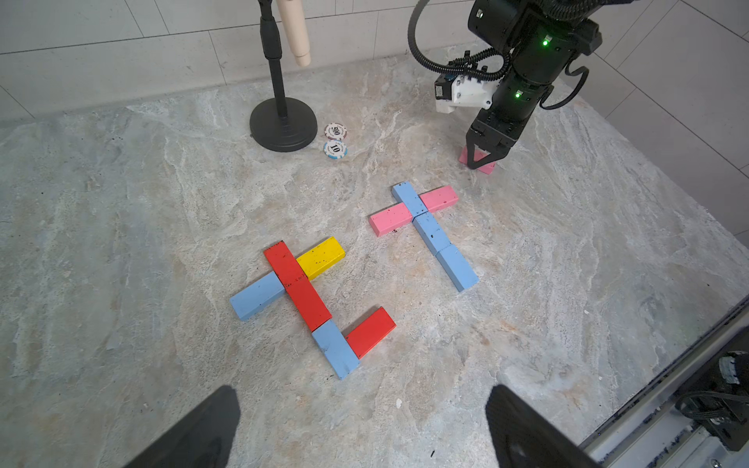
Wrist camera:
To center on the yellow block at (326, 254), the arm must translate left.
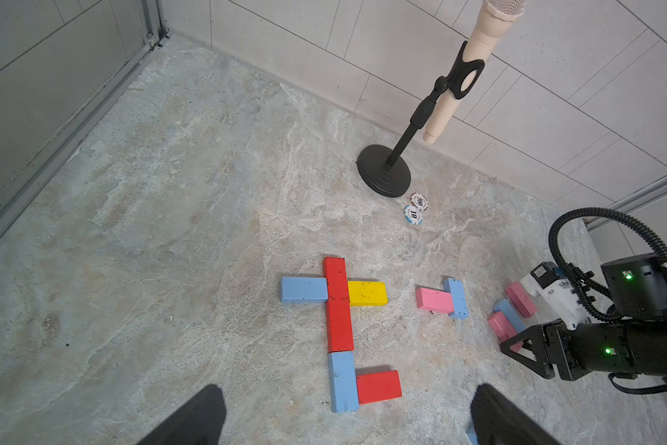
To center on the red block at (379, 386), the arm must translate right.
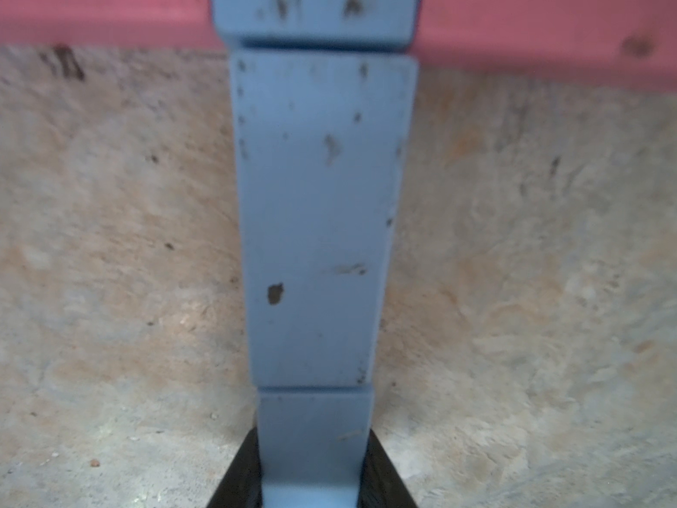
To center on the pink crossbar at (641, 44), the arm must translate right.
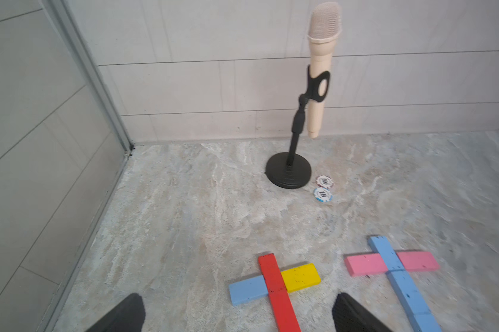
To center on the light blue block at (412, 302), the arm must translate right.
